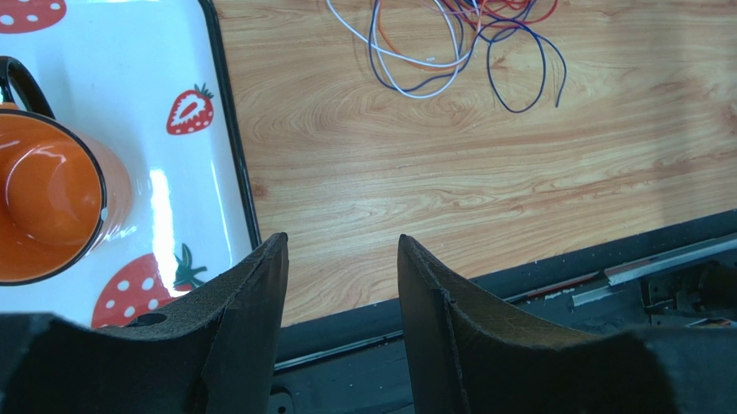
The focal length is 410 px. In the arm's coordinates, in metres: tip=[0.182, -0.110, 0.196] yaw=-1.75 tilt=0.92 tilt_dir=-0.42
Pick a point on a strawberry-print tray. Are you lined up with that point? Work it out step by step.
Strawberry-print tray: at (107, 29)
Going straight down, the gripper lands at: (273, 217)
Error right in the image ≈ -0.122 m
Error up in the image ≈ 0.136 m
Image right, in the arm's axes = (cos(yaw), sin(yaw)) = (cos(-1.75), sin(-1.75)) = (-0.178, -0.984)
Image up, in the arm's axes = (-sin(yaw), cos(yaw)) = (0.984, -0.178)
Move = error right × image right + error up × image up = -0.122 × (-0.178, -0.984) + 0.136 × (0.984, -0.178) = (0.156, 0.096) m
Target = tip + move = (0.182, -0.110) + (0.156, 0.096) = (0.338, -0.014) m
Length of the move = √(0.156² + 0.096²) = 0.183 m
Lined up (within 0.02 m)? 0.183 ≥ 0.02, so no
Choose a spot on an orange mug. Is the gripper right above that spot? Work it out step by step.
Orange mug: at (36, 184)
Going straight down, the gripper lands at: (273, 217)
Error right in the image ≈ -0.164 m
Error up in the image ≈ 0.023 m
Image right, in the arm's axes = (cos(yaw), sin(yaw)) = (cos(-1.75), sin(-1.75)) = (-0.178, -0.984)
Image up, in the arm's axes = (-sin(yaw), cos(yaw)) = (0.984, -0.178)
Move = error right × image right + error up × image up = -0.164 × (-0.178, -0.984) + 0.023 × (0.984, -0.178) = (0.052, 0.157) m
Target = tip + move = (0.182, -0.110) + (0.052, 0.157) = (0.234, 0.047) m
Length of the move = √(0.052² + 0.157²) = 0.165 m
Lined up (within 0.02 m)? 0.165 ≥ 0.02, so no
